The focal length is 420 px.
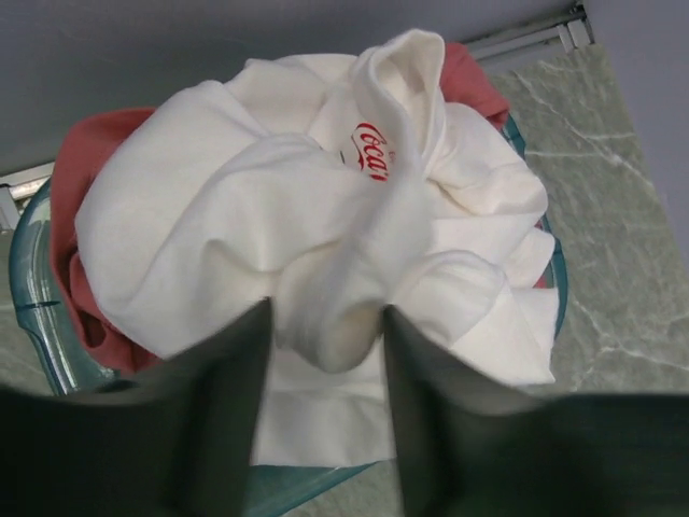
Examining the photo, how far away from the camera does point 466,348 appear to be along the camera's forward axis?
208 millimetres

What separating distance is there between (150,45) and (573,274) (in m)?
0.442

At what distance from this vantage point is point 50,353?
0.237 m

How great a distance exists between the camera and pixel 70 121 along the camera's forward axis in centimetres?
31.3

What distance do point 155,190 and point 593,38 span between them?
552 millimetres

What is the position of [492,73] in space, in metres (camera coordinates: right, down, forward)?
(0.157, -0.197, 0.440)

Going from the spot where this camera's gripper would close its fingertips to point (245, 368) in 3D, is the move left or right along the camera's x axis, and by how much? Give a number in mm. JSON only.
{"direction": "left", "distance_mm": 20}

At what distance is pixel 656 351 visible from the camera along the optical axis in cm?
48.1

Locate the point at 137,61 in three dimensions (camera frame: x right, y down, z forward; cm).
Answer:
(-13.6, -13.2, 27.6)

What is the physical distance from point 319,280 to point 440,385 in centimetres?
7.7

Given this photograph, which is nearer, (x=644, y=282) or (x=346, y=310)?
(x=346, y=310)

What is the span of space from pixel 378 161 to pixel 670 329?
1.560 feet

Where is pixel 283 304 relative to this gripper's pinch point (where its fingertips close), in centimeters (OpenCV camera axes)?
(-1.6, -0.2, 0.6)

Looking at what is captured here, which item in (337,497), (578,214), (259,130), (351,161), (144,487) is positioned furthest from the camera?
(578,214)

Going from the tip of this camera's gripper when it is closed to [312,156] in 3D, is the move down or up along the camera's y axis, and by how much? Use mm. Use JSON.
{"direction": "up", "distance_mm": 59}

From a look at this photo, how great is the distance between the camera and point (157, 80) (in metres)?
0.308

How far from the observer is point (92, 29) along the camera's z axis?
9.13 inches

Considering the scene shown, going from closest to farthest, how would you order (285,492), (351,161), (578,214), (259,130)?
1. (259,130)
2. (351,161)
3. (285,492)
4. (578,214)

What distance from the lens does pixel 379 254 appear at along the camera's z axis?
14.1 centimetres

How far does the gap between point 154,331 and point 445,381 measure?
0.387 ft

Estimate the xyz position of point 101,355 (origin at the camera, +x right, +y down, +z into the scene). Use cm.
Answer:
(-14.3, 5.6, 24.8)

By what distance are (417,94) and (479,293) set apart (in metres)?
0.129

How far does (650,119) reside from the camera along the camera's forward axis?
1.567 ft

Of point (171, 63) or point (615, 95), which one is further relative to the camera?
point (615, 95)

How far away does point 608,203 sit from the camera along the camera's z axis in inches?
18.67

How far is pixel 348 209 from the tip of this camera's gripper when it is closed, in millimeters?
39

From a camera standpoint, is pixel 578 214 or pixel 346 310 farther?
pixel 578 214
